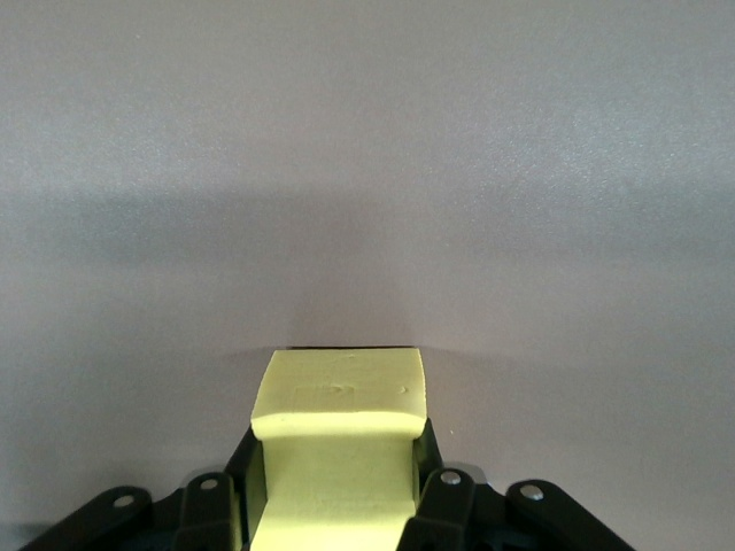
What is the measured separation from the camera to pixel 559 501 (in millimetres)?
103

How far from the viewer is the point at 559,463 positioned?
207 mm

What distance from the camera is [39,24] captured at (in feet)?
0.58

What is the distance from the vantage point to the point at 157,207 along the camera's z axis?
19.0cm

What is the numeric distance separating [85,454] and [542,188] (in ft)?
0.80

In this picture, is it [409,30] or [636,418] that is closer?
[409,30]

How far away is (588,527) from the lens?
0.307 ft

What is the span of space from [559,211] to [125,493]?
0.583 feet

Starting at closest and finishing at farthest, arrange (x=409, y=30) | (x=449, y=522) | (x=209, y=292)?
(x=449, y=522), (x=409, y=30), (x=209, y=292)

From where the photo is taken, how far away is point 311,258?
192mm

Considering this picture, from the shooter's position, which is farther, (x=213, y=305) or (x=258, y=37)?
(x=213, y=305)

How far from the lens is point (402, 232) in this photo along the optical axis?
0.19 meters

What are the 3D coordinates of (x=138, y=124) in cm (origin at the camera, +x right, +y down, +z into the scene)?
(-9.7, -6.4, 18.4)

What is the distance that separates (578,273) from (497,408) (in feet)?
0.23

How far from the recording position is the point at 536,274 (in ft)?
0.62

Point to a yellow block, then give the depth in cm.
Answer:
(338, 441), 13.6 cm

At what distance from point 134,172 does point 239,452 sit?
0.13m

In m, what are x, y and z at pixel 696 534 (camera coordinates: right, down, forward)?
(0.156, 0.123, 0.212)
